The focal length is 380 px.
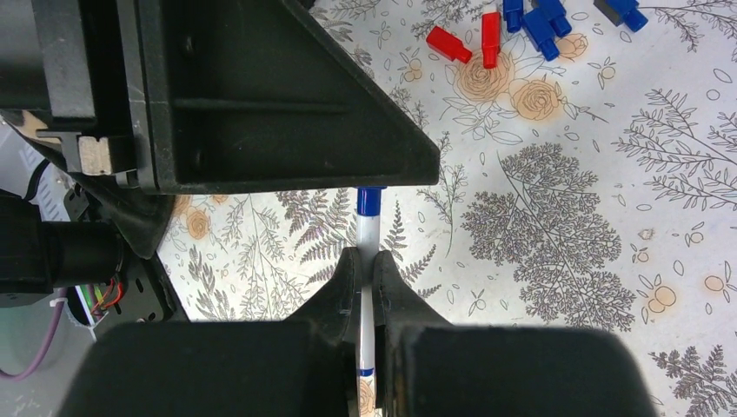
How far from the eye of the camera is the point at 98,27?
0.299 feet

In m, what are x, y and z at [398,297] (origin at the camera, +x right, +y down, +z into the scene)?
(0.007, 0.021, 0.093)

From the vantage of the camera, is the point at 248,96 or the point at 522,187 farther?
the point at 522,187

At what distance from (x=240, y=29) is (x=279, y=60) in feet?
0.04

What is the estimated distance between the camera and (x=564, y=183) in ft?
0.79

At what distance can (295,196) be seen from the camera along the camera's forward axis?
317mm

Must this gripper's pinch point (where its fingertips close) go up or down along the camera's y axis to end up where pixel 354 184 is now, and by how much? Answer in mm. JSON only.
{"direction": "up", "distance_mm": 27}

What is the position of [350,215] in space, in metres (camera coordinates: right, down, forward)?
(-0.017, 0.002, 0.296)

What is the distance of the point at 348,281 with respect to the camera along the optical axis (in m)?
0.10

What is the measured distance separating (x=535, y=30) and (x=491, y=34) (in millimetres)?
28

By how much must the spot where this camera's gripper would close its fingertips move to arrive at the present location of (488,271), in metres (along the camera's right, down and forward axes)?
(0.079, 0.022, 0.105)

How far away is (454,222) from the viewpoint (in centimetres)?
26.5

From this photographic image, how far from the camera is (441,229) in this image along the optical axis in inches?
10.57

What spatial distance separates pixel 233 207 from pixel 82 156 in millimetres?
260

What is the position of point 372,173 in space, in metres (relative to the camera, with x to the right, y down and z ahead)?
(0.000, -0.013, 0.121)

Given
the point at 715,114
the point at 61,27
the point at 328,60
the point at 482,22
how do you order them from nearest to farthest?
the point at 61,27 < the point at 328,60 < the point at 715,114 < the point at 482,22

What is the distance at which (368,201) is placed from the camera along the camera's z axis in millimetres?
138

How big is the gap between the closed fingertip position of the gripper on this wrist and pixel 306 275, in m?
0.17

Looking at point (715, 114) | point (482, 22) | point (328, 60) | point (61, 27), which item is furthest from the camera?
point (482, 22)

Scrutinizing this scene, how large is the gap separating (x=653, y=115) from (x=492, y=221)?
0.370 ft

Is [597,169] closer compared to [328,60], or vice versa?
[328,60]

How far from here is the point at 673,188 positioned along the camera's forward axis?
21.8 cm

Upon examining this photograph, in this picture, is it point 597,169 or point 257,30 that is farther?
point 597,169

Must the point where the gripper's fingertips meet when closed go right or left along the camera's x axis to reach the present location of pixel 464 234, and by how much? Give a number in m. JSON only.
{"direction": "right", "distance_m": 0.065}

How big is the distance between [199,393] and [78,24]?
9.7 cm

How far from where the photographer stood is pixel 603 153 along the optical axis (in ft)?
0.76

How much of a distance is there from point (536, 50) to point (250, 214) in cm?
25.8
